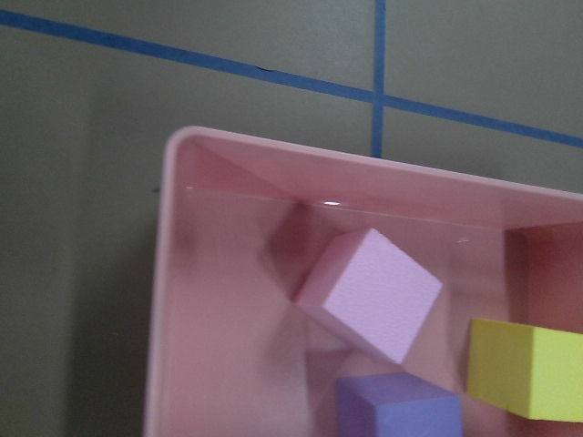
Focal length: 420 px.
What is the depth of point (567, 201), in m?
0.27
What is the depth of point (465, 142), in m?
0.37
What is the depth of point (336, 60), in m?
0.34
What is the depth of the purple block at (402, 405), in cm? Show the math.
Actual span ≈ 8.3 cm
Opposite edges: (337, 405), (460, 405)
Apparent span = 460 − 337 = 123 px
Distance = focal length × actual span ÷ apparent span = 420 × 8.3 ÷ 123 = 28.3 cm
